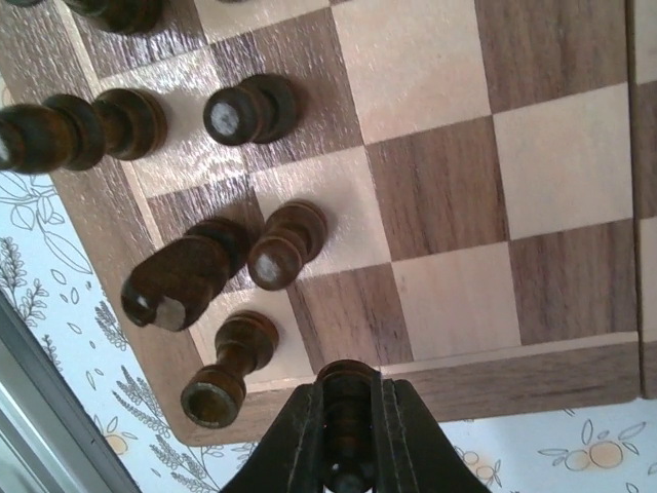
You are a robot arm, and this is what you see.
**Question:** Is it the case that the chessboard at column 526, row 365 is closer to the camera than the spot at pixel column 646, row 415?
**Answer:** Yep.

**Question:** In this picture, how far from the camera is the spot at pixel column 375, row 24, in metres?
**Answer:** 0.095m.

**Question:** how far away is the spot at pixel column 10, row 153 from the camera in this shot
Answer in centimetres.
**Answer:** 7.5cm.

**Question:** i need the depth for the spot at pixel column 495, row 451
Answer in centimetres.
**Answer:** 16.1cm.

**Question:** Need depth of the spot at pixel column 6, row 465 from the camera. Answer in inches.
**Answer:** 7.8in.

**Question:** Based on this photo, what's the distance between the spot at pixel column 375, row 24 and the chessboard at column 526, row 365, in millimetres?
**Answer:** 95mm.

